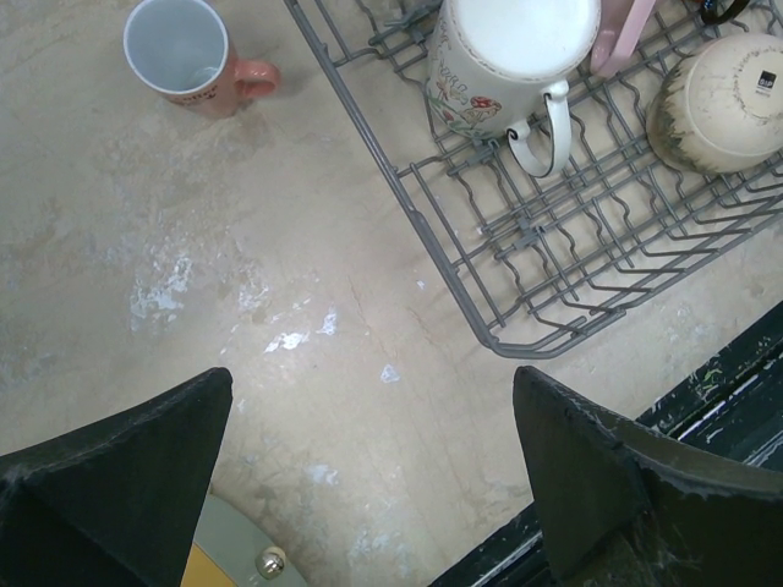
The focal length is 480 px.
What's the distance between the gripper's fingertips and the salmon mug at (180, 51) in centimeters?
34.9 centimetres

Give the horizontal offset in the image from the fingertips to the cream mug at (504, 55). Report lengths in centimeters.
Right 7.8 centimetres

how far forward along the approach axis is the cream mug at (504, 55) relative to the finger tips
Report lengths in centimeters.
23.5 centimetres

